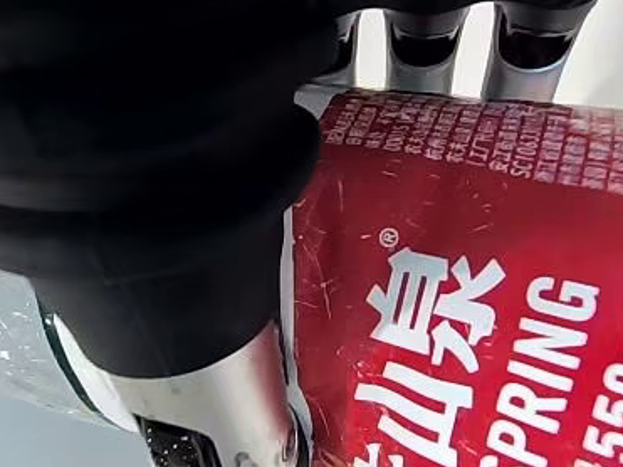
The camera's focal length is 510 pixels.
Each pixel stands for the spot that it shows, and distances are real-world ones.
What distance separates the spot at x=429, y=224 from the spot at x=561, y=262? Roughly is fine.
approximately 18 mm
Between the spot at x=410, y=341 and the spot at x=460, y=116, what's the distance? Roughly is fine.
approximately 37 mm
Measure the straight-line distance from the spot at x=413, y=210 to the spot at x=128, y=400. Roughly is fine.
approximately 46 mm
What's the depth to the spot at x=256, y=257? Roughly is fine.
approximately 61 mm
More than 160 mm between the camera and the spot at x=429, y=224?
no
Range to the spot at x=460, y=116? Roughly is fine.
approximately 81 mm
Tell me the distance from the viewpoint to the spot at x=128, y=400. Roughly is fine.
approximately 66 mm
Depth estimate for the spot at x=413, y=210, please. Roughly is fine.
approximately 72 mm
